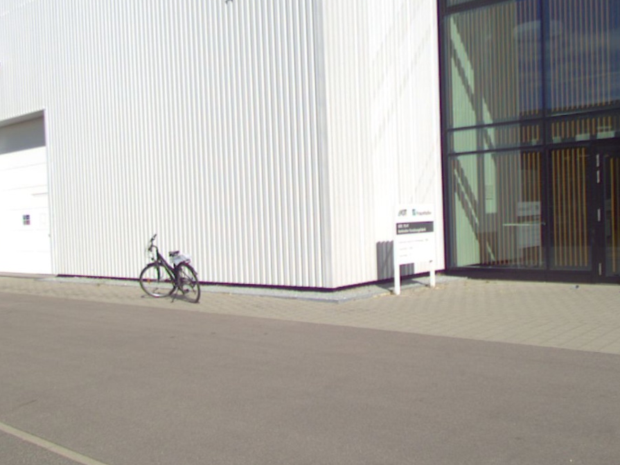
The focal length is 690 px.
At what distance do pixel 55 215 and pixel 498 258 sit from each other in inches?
435

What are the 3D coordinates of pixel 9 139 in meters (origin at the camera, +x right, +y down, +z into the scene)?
(-9.07, -2.72, 20.31)

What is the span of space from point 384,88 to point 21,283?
34.3 feet

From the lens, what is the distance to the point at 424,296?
454 inches

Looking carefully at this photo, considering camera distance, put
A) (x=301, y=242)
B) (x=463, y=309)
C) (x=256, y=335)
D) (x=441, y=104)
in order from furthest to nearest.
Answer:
(x=441, y=104)
(x=301, y=242)
(x=463, y=309)
(x=256, y=335)

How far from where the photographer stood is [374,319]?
9.34 metres

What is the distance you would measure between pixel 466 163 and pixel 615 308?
589 cm

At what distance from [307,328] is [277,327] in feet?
1.60

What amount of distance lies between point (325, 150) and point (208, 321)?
11.8 ft

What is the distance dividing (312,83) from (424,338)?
554 cm

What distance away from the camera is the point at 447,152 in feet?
47.8

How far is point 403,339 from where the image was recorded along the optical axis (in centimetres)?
792

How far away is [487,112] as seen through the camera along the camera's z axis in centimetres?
1639

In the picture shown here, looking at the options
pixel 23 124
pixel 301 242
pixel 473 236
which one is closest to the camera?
pixel 301 242

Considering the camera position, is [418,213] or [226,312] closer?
[226,312]

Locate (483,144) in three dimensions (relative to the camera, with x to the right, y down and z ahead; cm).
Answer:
(395, -197, 1612)

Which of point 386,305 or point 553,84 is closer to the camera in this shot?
point 386,305

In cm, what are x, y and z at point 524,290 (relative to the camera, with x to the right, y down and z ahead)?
(363, 95, 1203)

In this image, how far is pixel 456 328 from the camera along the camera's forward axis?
838 cm

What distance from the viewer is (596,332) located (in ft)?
25.9

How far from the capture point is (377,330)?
27.9 ft

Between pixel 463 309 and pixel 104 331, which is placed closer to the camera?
pixel 104 331

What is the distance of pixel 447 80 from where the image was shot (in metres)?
14.9
